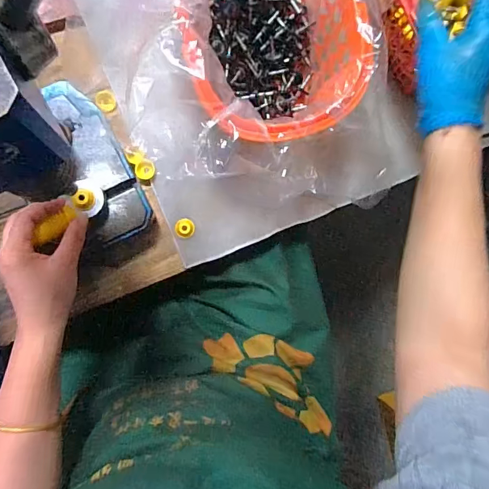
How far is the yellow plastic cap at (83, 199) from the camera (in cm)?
43.8
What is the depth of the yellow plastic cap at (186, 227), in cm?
51.8
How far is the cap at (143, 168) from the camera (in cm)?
51.4
